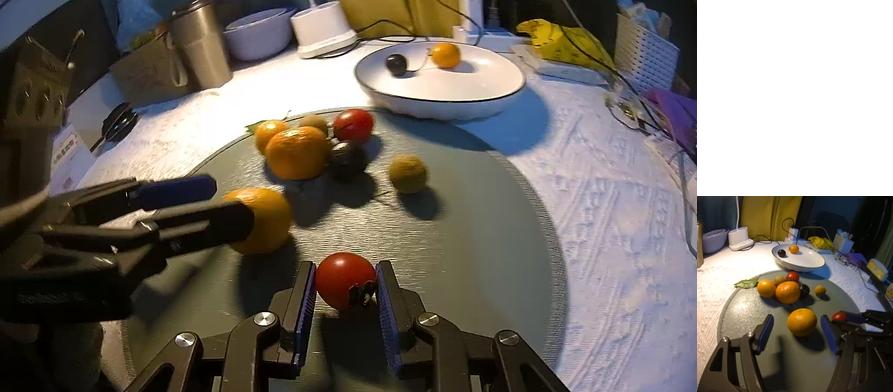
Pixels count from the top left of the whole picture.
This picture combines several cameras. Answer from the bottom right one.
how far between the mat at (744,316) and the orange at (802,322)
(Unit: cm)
roughly 9.6 cm
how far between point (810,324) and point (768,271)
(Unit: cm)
roughly 17.2 cm
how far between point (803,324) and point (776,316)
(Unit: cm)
roughly 5.9 cm
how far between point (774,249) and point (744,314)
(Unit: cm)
roughly 22.8 cm
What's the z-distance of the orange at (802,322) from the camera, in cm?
roughly 11.1 cm
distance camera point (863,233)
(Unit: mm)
roughly 623 mm
